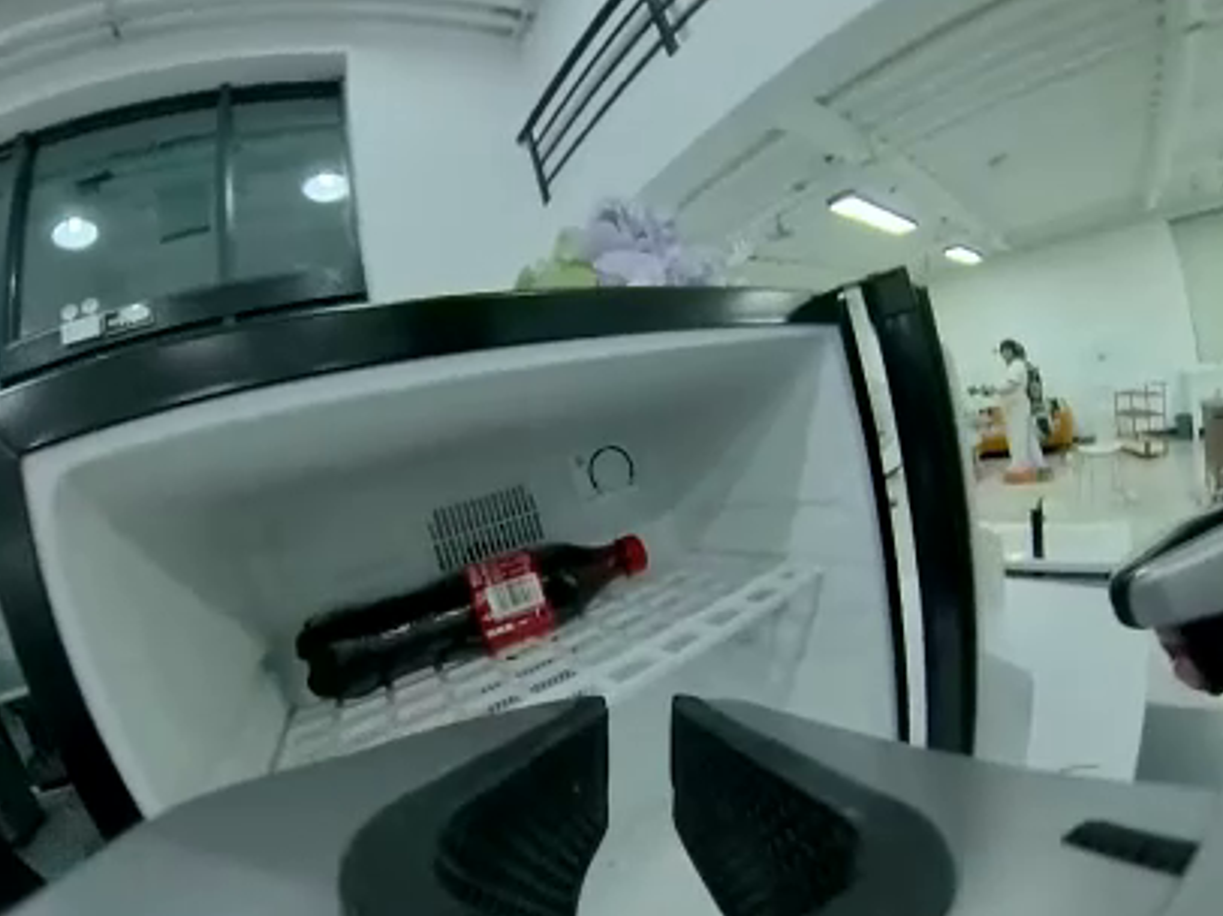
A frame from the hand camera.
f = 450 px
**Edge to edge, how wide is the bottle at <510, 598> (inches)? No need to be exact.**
2 in

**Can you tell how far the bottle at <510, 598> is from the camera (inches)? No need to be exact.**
11 in

